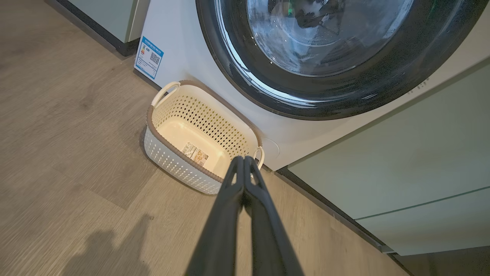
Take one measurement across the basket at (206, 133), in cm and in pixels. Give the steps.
True span ≈ 24.7 cm
Endpoints: (173, 175), (229, 105)
Span in pixels = √((229 − 173)² + (175 − 105)²) = 90 px
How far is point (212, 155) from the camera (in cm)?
60.7
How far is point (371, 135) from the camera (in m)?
0.48
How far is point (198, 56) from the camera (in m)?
0.48
